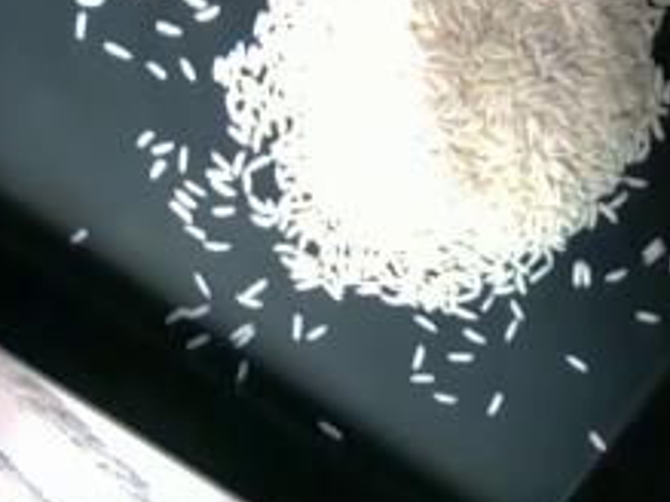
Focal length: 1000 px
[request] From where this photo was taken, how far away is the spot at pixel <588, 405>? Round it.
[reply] 0.26 m
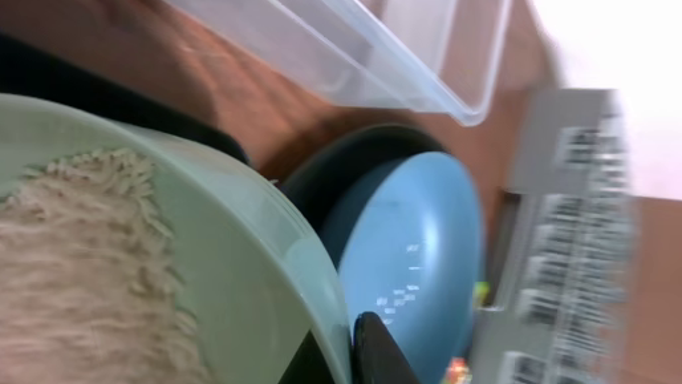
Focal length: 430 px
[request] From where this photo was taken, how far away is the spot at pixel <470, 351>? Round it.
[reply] 0.48 m
